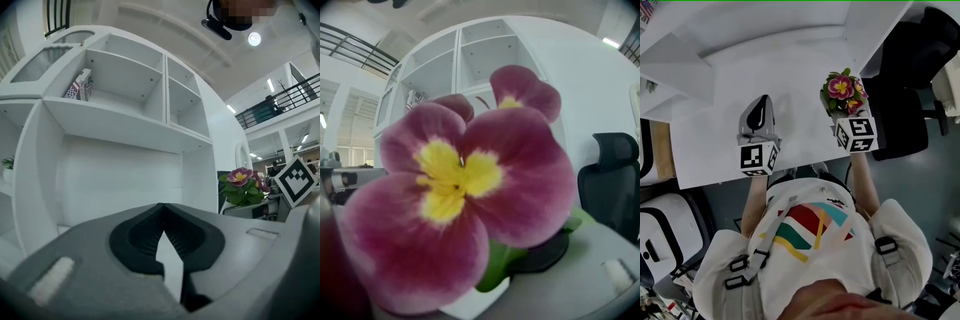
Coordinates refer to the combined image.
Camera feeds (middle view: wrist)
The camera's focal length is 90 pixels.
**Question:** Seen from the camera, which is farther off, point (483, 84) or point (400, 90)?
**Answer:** Point (400, 90)

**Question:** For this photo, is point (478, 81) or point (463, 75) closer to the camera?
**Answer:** Point (463, 75)

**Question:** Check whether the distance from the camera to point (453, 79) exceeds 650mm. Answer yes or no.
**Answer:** No

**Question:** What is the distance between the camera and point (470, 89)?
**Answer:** ~248mm

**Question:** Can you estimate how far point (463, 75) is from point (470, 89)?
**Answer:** ~137mm

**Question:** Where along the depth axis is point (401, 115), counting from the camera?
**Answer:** ~422mm

